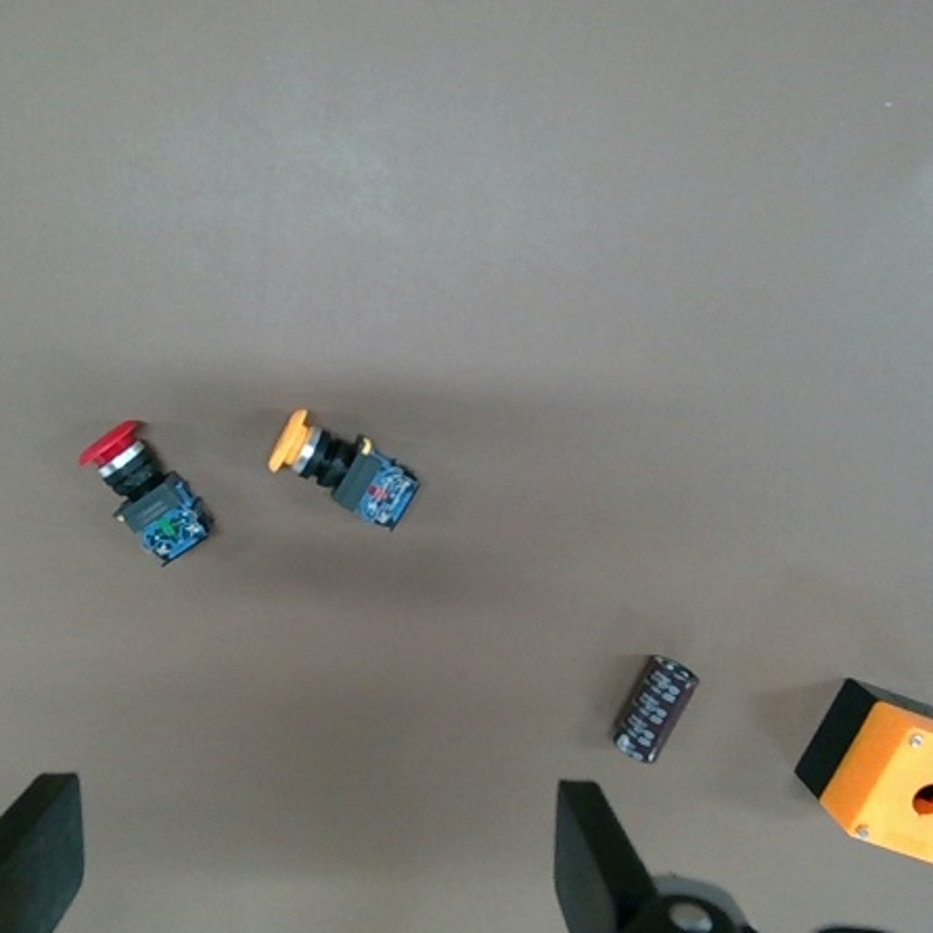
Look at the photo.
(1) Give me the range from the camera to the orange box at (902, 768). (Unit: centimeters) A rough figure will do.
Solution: It's 47 centimeters away.
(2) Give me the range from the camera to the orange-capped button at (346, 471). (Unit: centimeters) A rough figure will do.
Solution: It's 45 centimeters away.
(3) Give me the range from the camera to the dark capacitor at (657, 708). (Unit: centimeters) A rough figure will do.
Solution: It's 49 centimeters away.
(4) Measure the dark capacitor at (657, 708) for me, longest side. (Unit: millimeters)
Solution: 65 millimeters or so.
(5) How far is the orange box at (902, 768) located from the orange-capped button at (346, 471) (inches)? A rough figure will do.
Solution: Straight line: 14 inches.
